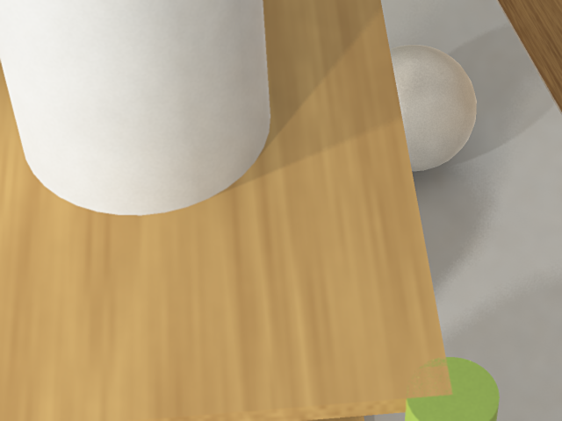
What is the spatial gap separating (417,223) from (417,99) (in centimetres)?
36.1

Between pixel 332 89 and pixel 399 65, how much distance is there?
33.5 cm

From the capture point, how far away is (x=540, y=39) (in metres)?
1.394

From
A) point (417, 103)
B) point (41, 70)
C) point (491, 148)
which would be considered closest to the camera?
point (41, 70)

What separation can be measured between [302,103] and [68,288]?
0.085 m

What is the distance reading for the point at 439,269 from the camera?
27.83 inches

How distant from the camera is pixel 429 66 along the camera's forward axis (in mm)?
712

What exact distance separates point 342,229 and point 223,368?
0.051 meters

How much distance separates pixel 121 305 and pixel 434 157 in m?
0.405

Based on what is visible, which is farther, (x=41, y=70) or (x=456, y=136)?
(x=456, y=136)

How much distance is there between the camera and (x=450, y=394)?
31.5 centimetres

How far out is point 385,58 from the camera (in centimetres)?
39.2

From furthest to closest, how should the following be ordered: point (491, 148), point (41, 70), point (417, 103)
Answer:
point (491, 148) > point (417, 103) > point (41, 70)

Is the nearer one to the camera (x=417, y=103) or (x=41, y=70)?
(x=41, y=70)

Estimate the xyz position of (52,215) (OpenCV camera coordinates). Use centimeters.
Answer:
(-5.9, 0.1, 35.7)

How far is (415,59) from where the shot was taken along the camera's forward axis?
0.714m

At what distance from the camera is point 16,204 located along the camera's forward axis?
0.361 m

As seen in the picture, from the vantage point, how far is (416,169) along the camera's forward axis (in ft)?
2.402

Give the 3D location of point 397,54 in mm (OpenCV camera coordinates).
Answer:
(60, -80, 720)

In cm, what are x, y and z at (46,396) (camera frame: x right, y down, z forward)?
(-5.4, 4.2, 32.0)

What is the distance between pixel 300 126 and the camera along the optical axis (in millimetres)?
375

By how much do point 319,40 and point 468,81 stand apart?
1.107 feet

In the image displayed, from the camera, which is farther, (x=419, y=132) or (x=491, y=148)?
(x=491, y=148)
